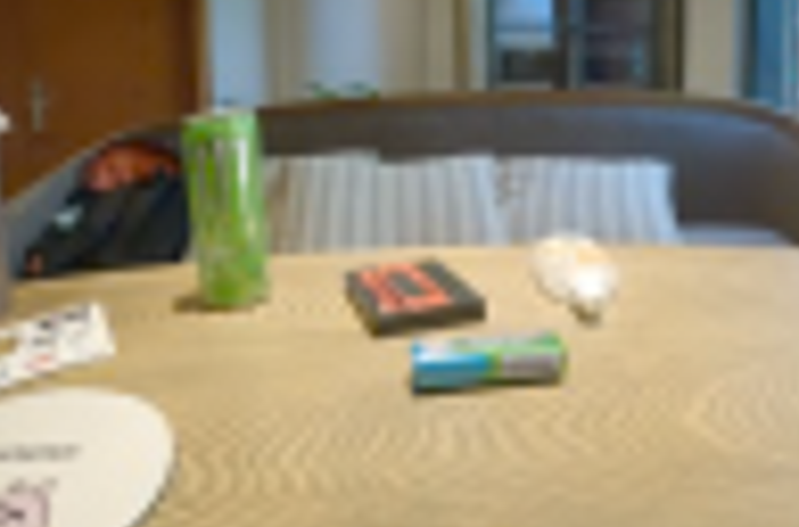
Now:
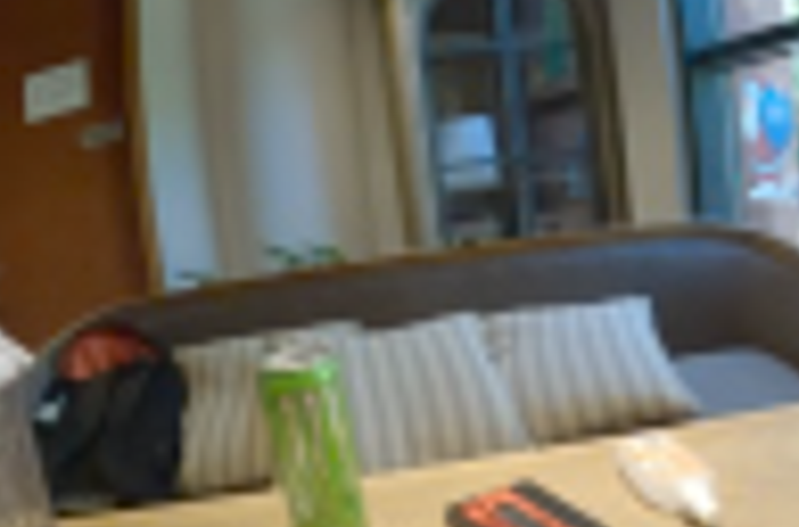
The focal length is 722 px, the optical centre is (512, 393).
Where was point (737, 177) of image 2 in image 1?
[792, 70]
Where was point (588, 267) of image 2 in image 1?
[613, 126]
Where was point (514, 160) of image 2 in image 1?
[570, 27]
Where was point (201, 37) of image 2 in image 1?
out of view
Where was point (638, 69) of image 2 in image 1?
out of view
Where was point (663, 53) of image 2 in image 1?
out of view
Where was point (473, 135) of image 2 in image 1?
out of view
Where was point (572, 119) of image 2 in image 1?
out of view
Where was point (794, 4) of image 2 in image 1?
out of view
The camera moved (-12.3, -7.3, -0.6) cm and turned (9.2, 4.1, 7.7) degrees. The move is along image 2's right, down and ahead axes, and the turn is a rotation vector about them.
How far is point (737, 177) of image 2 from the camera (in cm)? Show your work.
Same point in image 1: (792, 70)
Lens distortion: too large to triangulate
Estimated depth ≈ 230.3 cm
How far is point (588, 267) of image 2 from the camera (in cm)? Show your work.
Same point in image 1: (613, 126)
Lens distortion: too large to triangulate
Estimated depth ≈ 157.1 cm
